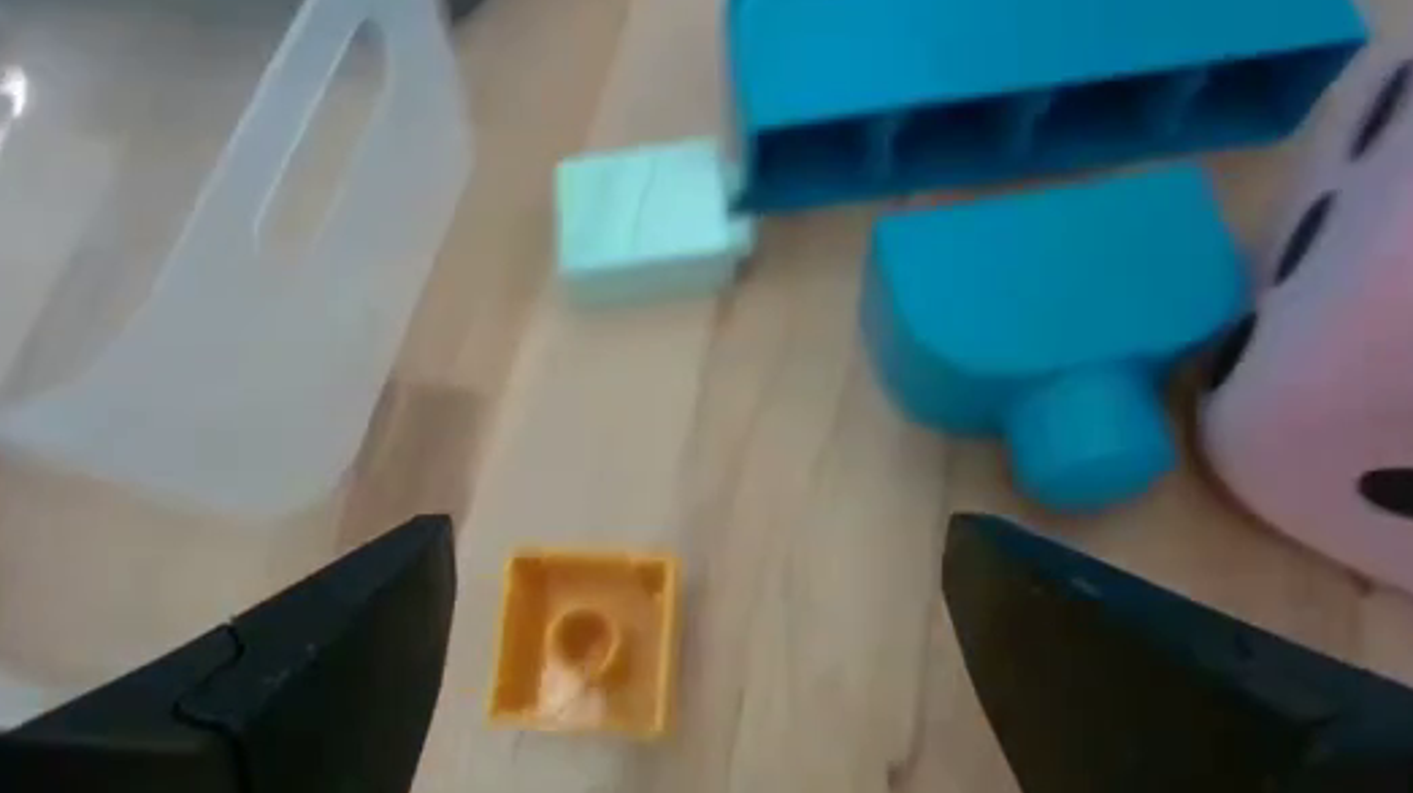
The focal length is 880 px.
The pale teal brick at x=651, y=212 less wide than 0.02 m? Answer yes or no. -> No.
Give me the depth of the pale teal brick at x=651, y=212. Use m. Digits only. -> 0.200
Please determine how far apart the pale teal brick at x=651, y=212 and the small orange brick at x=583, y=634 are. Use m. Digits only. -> 0.096
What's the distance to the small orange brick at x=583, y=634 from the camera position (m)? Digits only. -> 0.160
